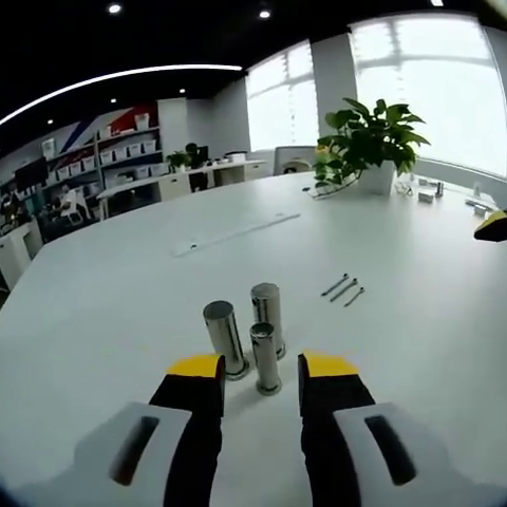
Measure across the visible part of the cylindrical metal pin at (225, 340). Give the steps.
Physical size ≈ 1.8 cm
Edge pixels: (212, 344), (238, 337)
Apparent size = sqrt((238 - 212)^2 + (344 - 337)^2) = 27 px
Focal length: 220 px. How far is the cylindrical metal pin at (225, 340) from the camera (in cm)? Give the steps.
Depth = focal length * physical size / apparent size = 220 * 1.8 / 27 = 14.7 cm
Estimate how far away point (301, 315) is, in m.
0.217
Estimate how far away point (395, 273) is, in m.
0.263
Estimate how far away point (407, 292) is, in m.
0.224
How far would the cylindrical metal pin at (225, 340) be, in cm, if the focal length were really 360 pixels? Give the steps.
Depth = focal length * physical size / apparent size = 360 * 1.8 / 27 = 24.0 cm
